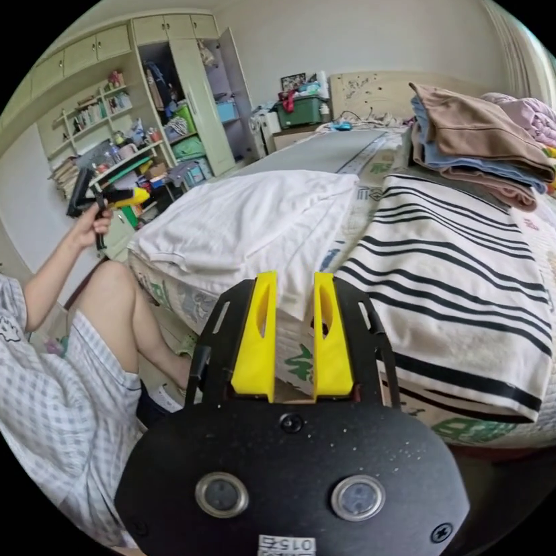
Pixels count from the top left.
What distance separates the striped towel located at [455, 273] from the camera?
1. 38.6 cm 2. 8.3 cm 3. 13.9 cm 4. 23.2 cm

3

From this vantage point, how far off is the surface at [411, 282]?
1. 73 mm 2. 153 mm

2

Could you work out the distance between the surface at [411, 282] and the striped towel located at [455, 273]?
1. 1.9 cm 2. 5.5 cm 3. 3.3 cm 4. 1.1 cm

2

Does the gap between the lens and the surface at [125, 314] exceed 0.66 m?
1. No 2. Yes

1

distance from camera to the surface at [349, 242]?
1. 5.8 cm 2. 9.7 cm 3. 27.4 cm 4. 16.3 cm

3

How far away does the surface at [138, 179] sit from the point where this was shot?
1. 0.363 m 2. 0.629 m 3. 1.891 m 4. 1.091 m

3

